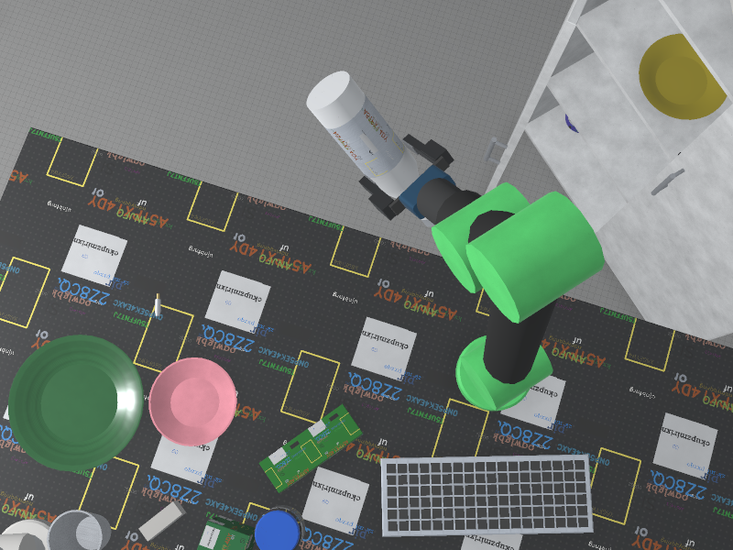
Query: How far away does the bottle near <364, 134> sit from the point where this was shot? Measure in m. Tell me briefly.
Result: That's 1.31 meters.
Query: Estimate the camera's range to the jar near <279, 529>. Measure in m. Tell me briefly.
Result: Maybe 1.44 meters.
Query: From the surface at <725, 253>, how far is the jar near <279, 529>? Measure in m. Tell me briefly.
Result: Around 1.04 meters.
Query: Estimate the camera's range to the surface at <225, 535>. Measure in m. Tell me briefly.
Result: 1.42 meters or so.
Query: I need the actual distance from the plate near <192, 401> to the bottle near <364, 134>, not the on-screen one. Measure in m. Tell me briefly.
Result: Looks like 0.58 meters.
Query: How far is it from the surface at <104, 385> over to the box near <311, 448>? Measure in m. Tell me briefly.
Result: Approximately 0.40 meters.
Query: How far does the box near <311, 448> lie from the point of view of this shot? Measure in m. Tell me briefly.
Result: Depth: 1.46 meters.
